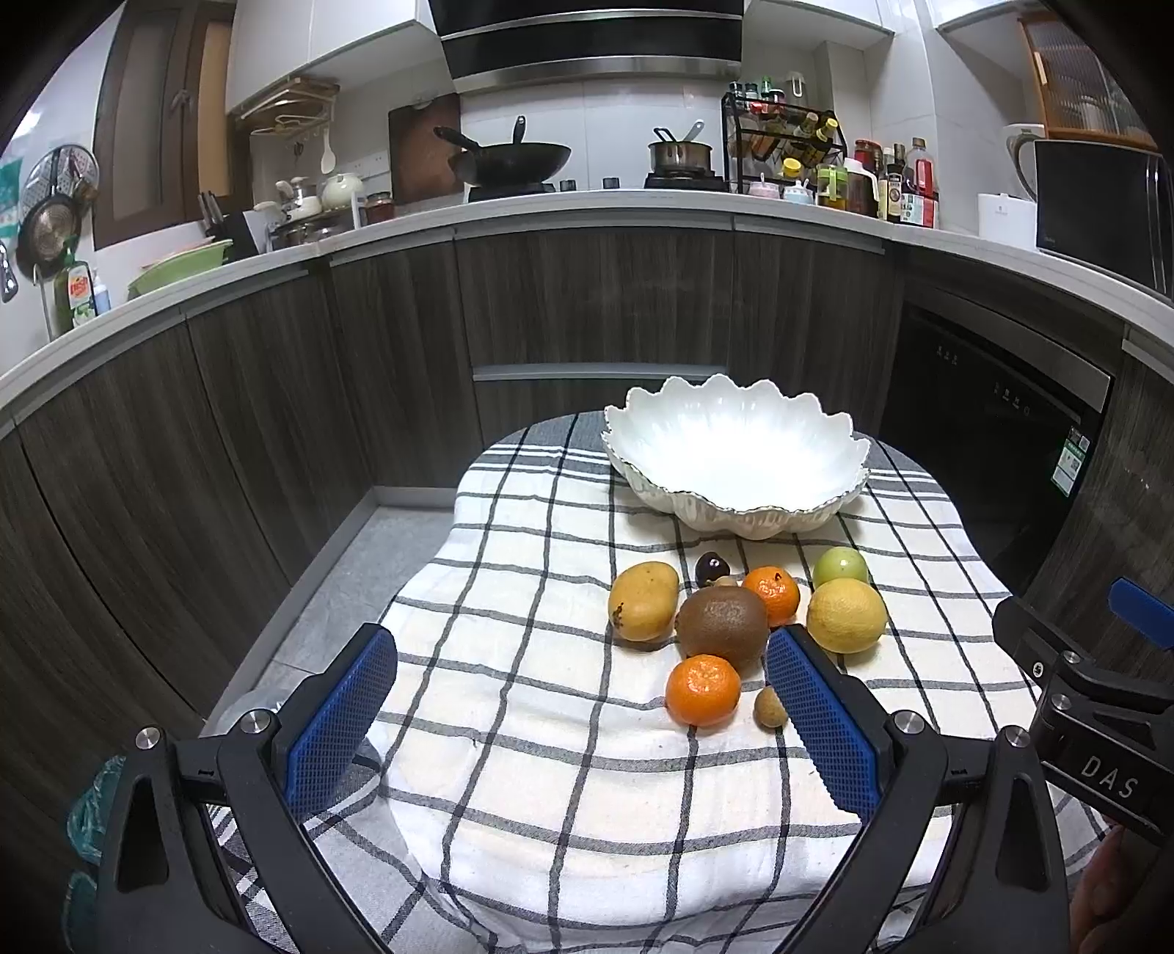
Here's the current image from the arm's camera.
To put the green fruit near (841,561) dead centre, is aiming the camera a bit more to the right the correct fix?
yes
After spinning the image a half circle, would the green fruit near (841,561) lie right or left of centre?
left
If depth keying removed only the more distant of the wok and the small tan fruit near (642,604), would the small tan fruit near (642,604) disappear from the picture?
no
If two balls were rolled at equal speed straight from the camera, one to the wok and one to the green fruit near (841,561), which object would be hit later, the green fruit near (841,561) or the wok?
the wok
